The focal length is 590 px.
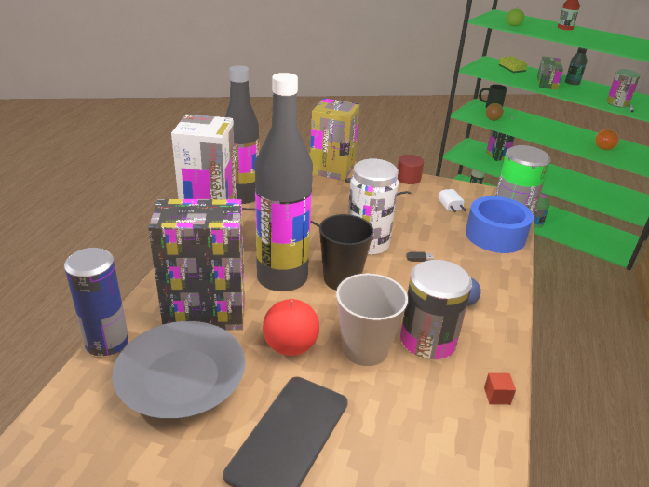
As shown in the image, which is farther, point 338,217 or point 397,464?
point 338,217

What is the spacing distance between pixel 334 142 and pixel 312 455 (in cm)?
62.3

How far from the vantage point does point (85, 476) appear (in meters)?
0.591

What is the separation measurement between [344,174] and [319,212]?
0.417ft

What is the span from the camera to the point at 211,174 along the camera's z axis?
0.840 metres

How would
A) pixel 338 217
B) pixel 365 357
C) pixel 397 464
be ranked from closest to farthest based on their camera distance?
pixel 397 464 → pixel 365 357 → pixel 338 217

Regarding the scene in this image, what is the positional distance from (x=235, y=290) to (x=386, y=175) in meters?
0.284

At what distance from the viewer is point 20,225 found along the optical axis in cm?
220.6

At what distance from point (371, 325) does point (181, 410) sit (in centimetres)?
23.4

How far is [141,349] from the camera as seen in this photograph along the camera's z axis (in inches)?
28.26

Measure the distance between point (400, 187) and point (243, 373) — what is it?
553 millimetres

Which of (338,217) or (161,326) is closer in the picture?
(161,326)

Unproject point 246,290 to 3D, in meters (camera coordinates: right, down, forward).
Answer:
(-0.112, 0.068, 0.842)

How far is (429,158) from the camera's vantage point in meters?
2.844

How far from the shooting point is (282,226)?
780mm

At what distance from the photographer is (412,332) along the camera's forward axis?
735mm

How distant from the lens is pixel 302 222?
0.789 metres

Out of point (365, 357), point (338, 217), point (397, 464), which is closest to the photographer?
point (397, 464)

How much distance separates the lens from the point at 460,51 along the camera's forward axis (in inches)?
86.26

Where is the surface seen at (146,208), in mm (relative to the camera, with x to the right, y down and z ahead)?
(-714, -142, 2353)

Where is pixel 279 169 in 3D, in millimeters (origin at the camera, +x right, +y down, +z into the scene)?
(-56, -93, 736)

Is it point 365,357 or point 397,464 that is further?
point 365,357

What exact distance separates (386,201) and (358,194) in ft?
0.141
